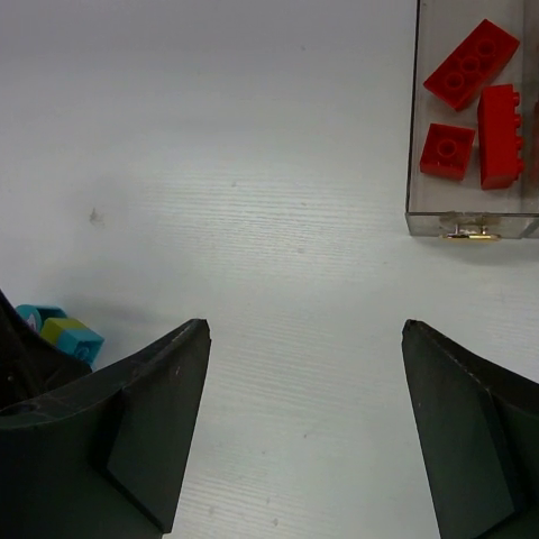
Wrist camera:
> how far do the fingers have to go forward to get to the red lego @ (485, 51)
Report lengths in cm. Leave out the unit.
24
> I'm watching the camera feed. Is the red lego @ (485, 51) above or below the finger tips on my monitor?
above
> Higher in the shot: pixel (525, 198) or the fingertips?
pixel (525, 198)
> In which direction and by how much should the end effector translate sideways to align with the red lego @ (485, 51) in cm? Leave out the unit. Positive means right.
13
